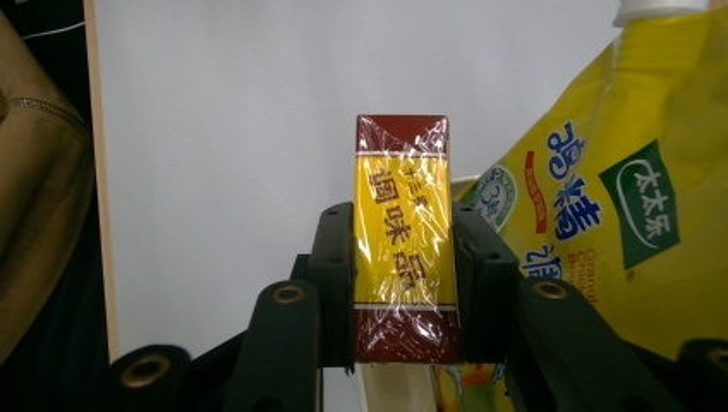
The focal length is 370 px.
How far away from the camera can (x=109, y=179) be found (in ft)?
0.875

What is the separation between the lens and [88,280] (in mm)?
323

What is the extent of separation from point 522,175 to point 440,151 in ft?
0.279

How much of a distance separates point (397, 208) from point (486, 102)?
0.246 m

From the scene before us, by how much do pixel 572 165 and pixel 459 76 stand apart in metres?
0.195

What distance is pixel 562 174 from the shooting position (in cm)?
14.3

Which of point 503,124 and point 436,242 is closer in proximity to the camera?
point 436,242

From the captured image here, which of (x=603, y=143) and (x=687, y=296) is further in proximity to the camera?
(x=603, y=143)

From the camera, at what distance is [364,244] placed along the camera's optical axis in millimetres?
92

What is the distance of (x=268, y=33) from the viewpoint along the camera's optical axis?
301 mm

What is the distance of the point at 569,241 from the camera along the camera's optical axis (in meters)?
0.130

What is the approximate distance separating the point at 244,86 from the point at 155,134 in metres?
0.075

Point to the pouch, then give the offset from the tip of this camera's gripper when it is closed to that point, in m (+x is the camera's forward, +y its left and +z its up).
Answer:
(618, 213), offset (-0.001, -0.068, 0.004)

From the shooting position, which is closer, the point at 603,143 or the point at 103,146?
the point at 603,143

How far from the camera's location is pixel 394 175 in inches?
3.88

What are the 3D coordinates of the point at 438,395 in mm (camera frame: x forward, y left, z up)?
(193, -39, -98)

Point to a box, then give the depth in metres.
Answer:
[404, 239], 0.092 metres

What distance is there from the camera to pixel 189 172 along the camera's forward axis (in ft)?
0.894

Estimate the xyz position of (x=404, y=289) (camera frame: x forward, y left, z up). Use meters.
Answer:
(0.088, -0.010, -0.020)
